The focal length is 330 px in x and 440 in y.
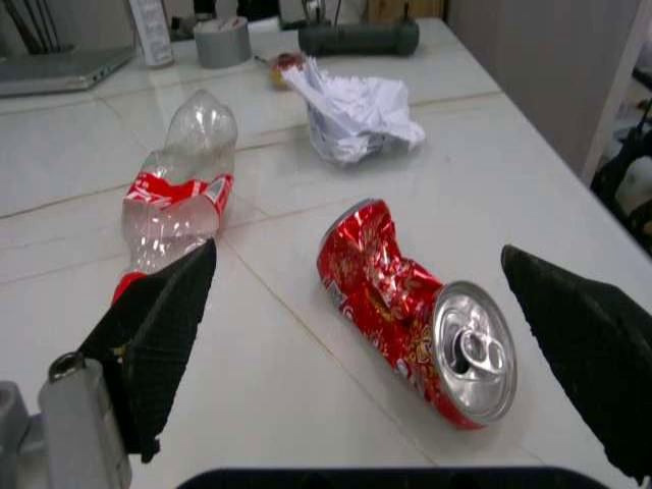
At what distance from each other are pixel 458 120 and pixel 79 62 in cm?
73.0

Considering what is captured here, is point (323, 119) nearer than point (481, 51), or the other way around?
point (323, 119)

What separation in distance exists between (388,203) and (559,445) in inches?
7.22

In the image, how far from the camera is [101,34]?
228.5 centimetres

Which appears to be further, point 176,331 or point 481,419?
point 481,419

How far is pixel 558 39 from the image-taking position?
65.6 centimetres

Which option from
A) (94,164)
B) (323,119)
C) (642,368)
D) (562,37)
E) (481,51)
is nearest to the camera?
(642,368)

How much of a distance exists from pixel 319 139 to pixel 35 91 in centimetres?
58.6

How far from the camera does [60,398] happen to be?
63 millimetres

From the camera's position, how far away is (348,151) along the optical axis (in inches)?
12.87

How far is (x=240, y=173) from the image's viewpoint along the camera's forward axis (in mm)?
358

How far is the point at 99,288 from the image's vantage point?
262 mm

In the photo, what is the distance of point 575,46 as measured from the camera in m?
0.618

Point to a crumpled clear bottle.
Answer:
(178, 195)

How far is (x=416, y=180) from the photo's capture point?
322 mm

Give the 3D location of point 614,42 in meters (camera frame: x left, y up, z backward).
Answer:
(-0.488, 0.253, -0.542)

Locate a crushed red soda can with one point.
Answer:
[414,324]

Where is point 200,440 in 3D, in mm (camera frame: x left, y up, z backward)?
(67, -80, -179)

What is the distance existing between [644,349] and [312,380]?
154mm
